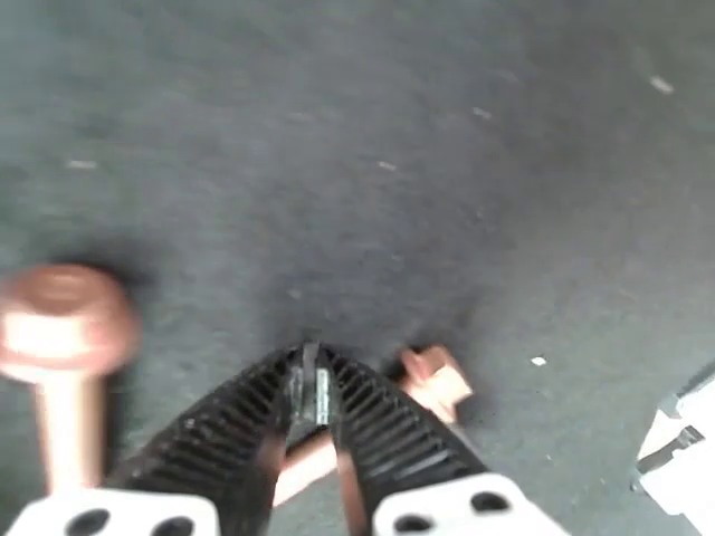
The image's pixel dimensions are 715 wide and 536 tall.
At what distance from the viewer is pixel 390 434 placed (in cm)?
8.8

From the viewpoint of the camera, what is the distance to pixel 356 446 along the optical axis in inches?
3.46

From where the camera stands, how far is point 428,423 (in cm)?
8.9

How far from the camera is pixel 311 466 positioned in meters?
0.148

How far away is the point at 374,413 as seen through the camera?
94 mm

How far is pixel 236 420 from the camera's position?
0.302 ft

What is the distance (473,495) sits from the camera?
0.073 metres

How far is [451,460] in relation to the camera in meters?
0.082

